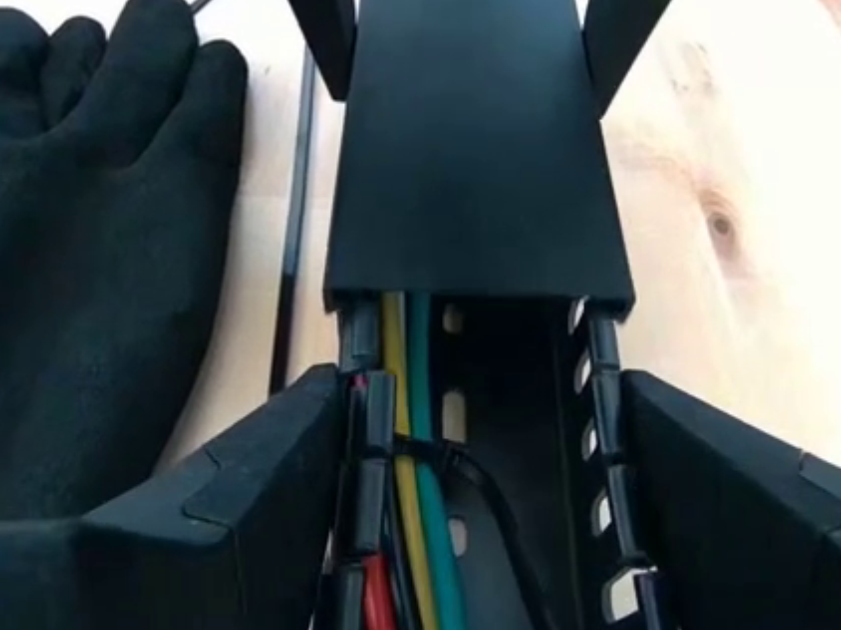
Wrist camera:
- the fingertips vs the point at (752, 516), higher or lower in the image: higher
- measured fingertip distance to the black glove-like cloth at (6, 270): 10.5 cm
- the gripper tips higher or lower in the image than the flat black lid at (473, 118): lower
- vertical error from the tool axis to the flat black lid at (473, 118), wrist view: 4.5 cm up
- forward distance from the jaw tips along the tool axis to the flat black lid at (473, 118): 2.8 cm
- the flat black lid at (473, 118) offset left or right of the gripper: 0.2 cm left
